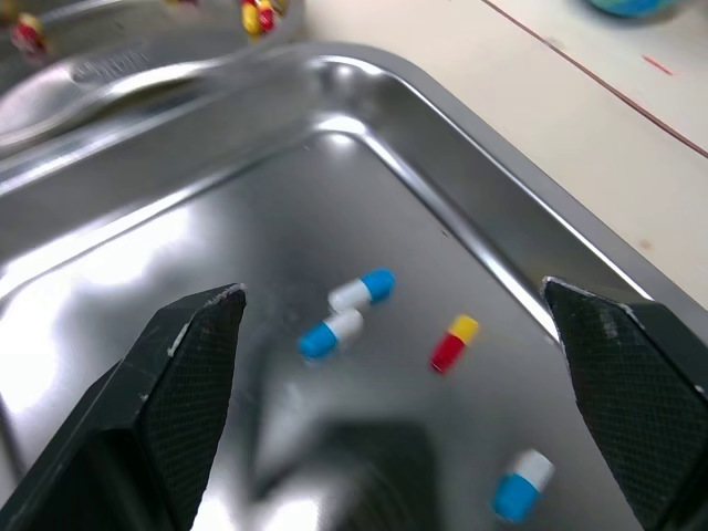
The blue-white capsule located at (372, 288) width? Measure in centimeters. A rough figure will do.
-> 1 centimeter.
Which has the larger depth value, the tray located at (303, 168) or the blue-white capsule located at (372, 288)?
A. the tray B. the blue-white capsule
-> A
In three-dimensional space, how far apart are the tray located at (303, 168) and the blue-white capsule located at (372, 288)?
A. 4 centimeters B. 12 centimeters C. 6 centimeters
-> C
